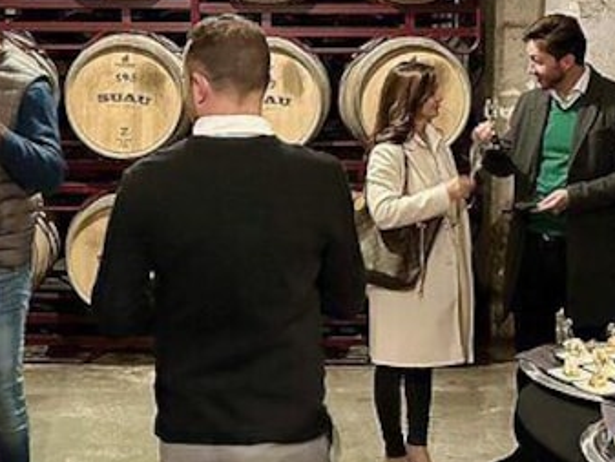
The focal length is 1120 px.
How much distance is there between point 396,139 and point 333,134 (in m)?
2.42

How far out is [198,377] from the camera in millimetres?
2303

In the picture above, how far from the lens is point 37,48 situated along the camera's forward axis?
525cm

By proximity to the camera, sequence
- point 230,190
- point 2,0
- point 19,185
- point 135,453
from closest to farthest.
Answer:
point 230,190 < point 19,185 < point 135,453 < point 2,0

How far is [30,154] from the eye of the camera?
11.1ft

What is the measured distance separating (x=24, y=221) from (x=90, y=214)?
70.3 inches

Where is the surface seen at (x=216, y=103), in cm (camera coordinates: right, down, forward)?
(-19, -26, 229)

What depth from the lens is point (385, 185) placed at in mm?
3806

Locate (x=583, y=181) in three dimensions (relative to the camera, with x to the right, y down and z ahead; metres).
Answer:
(1.03, -0.19, 4.28)

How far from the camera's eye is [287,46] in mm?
5294

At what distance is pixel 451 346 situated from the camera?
3.94m

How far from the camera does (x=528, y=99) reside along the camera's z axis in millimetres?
4513

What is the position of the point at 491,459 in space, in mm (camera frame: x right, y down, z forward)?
(721, 894, 4569)

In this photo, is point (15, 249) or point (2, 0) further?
point (2, 0)

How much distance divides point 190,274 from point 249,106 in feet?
1.20

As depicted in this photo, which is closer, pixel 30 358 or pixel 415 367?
pixel 415 367

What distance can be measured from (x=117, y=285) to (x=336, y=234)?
467 mm

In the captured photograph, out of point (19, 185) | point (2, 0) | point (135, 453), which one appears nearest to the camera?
point (19, 185)

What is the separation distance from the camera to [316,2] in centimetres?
619

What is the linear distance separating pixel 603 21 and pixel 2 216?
3143mm

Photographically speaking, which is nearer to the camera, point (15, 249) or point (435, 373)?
point (15, 249)

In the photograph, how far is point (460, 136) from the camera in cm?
572

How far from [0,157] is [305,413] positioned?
1.50 m
